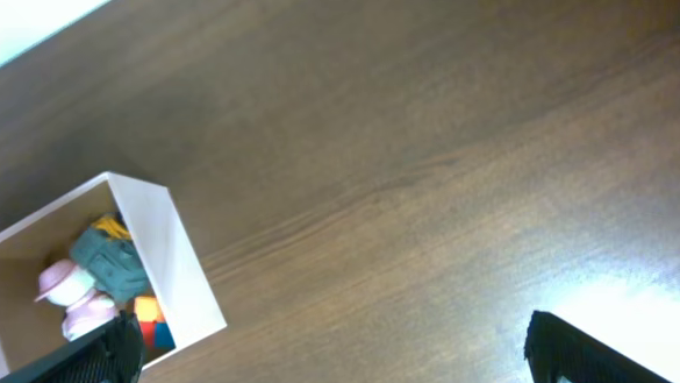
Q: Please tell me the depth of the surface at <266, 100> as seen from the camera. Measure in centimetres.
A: Approx. 46.3 centimetres
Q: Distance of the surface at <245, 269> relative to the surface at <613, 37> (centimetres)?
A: Approx. 48.6 centimetres
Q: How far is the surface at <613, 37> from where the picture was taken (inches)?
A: Approx. 16.8 inches
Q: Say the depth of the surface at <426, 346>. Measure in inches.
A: Approx. 15.7 inches
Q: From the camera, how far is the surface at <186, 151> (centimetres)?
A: Approx. 46.6 centimetres
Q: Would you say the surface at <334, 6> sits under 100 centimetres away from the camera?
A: Yes
